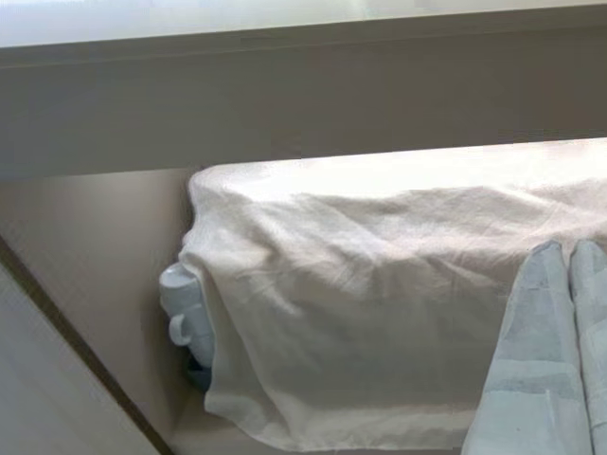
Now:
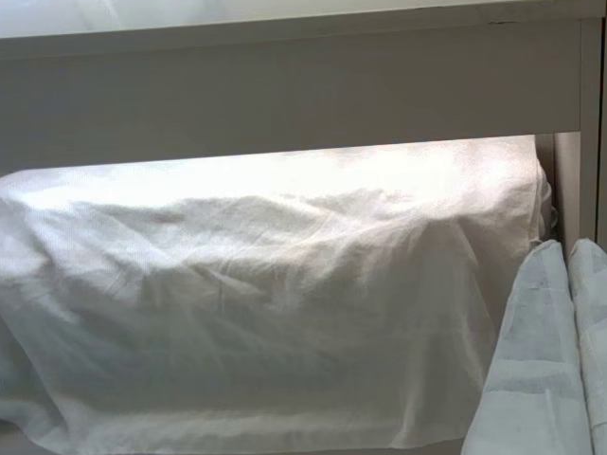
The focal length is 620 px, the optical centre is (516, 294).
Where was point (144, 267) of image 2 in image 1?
[374, 259]
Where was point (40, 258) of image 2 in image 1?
[262, 250]
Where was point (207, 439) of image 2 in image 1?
[432, 433]
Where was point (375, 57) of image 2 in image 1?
out of view
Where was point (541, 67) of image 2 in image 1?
out of view
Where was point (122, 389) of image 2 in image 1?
[338, 383]
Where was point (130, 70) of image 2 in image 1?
[520, 50]
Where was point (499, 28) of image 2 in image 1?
out of view
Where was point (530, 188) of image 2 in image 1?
out of view
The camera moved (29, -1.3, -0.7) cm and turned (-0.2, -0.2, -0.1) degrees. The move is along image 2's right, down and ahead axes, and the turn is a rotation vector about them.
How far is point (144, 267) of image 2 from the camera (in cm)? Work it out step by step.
In image 1: (374, 259)
Lens distortion: small
With the camera's turn undone = (374, 259) rotated by (0.2, 0.2, 0.1) degrees = (376, 257)
Disparity in x = 376 - 144 = 232 px
Pixels from centre = 376 - 516 = -140 px
Depth = (focal length * move right - pixels from centre * move ahead) / disparity = (620 * 29 - (-140) * (-0.7)) / 232 = (17980 - 98) / 232 = 17882 / 232 = 77.1 cm
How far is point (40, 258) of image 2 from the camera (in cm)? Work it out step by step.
In image 1: (262, 250)
Lens distortion: too large to triangulate
Estimated depth: about 77.3 cm
